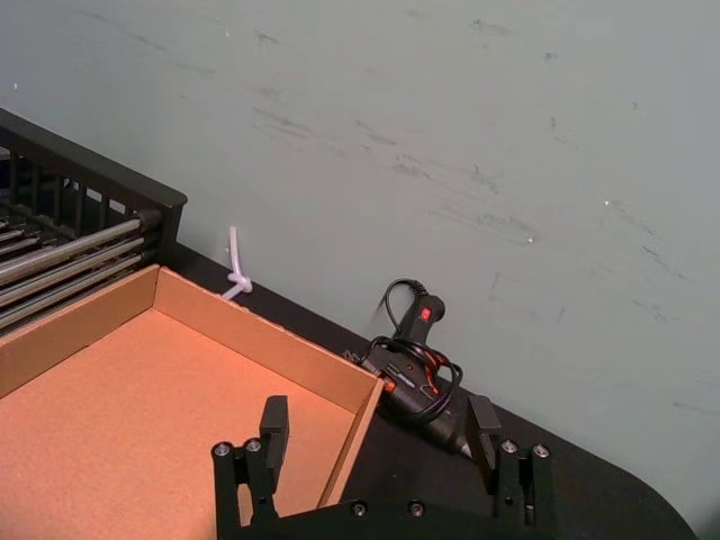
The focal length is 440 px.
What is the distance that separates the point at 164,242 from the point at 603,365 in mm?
384

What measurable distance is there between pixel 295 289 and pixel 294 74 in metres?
0.20

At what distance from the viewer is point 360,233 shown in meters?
0.41

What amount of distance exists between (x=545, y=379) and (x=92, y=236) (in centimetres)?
38.2

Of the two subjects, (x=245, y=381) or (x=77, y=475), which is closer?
(x=77, y=475)

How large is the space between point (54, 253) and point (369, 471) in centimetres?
23.9

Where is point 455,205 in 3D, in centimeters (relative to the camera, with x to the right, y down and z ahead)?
(7.8, -6.0, 37.4)

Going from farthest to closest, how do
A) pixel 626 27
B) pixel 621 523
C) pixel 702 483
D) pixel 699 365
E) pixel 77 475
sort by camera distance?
pixel 702 483, pixel 699 365, pixel 621 523, pixel 626 27, pixel 77 475

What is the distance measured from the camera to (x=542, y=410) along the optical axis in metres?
0.42

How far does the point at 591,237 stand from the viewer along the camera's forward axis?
0.35m

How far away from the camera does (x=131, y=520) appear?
0.22 metres

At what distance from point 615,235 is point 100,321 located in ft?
1.28

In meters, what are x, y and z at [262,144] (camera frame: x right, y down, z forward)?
(-0.092, -0.121, 0.405)

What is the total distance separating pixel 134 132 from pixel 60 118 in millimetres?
99

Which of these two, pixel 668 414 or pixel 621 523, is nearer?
pixel 621 523

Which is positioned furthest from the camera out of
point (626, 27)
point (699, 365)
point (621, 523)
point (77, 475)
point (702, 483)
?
point (702, 483)

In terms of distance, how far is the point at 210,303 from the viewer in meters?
0.34

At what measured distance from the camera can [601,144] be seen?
1.087 feet

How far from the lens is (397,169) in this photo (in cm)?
37.7

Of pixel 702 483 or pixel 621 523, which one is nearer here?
pixel 621 523

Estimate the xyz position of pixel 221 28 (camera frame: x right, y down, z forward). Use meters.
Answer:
(-0.123, -0.216, 0.382)

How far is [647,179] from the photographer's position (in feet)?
1.09

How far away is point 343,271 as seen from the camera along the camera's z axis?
1.388 feet
